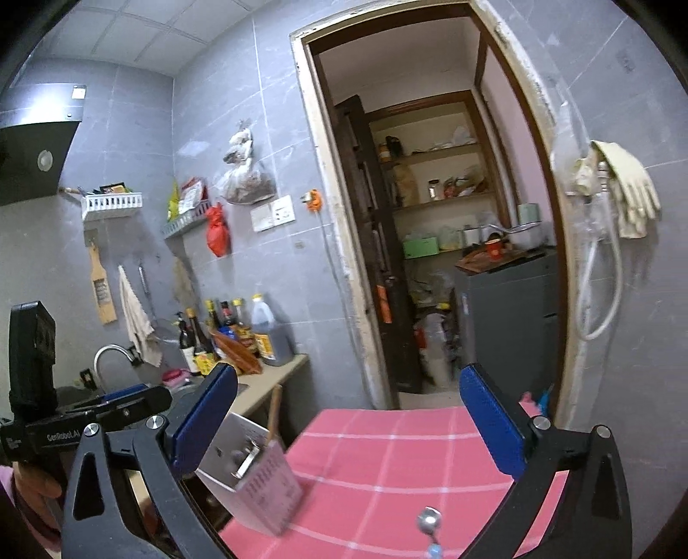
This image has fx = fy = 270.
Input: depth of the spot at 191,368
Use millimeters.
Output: roughly 879 millimeters
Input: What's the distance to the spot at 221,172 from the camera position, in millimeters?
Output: roughly 886 millimeters
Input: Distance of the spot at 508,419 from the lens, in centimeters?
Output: roughly 7 centimeters
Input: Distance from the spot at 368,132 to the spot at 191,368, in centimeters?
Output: roughly 158 centimeters
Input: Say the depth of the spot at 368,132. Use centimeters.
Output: roughly 143 centimeters
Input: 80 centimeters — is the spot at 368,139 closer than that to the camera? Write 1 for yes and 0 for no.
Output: 0
